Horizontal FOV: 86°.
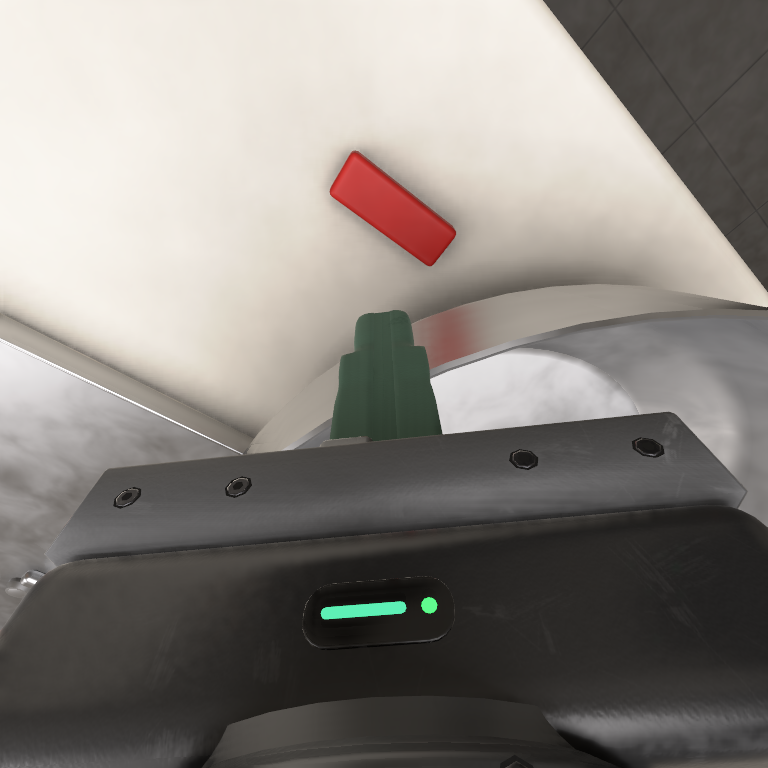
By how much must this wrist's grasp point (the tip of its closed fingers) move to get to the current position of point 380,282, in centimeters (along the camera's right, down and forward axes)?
(-0.3, -6.2, 16.6)

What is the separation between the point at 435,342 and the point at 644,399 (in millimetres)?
301

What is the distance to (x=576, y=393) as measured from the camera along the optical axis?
1.266 ft

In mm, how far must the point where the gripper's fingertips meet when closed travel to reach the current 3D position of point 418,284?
180

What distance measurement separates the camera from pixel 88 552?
66 mm

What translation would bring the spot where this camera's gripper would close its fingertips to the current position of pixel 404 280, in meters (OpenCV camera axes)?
(0.016, -0.063, 0.166)

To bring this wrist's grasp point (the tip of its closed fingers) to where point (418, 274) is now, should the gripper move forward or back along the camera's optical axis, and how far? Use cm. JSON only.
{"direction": "forward", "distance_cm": 16.3}

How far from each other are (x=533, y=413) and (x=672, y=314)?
0.808ft

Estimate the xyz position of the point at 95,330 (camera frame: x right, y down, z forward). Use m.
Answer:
(-0.244, -0.045, 0.348)

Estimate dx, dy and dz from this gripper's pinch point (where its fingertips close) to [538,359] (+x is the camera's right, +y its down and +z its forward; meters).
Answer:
(0.136, -0.002, 0.201)

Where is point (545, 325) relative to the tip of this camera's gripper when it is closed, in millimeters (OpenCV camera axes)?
(64, -4, 0)

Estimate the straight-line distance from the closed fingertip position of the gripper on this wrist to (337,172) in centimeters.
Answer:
17.7

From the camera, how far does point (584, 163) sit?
283 mm

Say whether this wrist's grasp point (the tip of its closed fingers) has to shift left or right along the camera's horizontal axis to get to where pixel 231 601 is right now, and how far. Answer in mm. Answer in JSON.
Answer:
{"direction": "left", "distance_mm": 21}

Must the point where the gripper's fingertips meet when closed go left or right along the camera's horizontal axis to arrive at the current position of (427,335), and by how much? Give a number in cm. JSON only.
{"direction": "right", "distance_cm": 2.1}

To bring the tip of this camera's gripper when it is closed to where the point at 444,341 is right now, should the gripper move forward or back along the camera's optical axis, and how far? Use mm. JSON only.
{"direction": "forward", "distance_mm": 20}

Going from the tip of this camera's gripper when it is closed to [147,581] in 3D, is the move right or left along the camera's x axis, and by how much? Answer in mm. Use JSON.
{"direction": "left", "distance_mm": 35}

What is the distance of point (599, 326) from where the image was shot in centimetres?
15.5

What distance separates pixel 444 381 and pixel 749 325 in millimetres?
208

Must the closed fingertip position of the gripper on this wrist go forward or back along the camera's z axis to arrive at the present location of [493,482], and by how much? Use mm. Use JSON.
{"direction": "back", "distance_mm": 95}
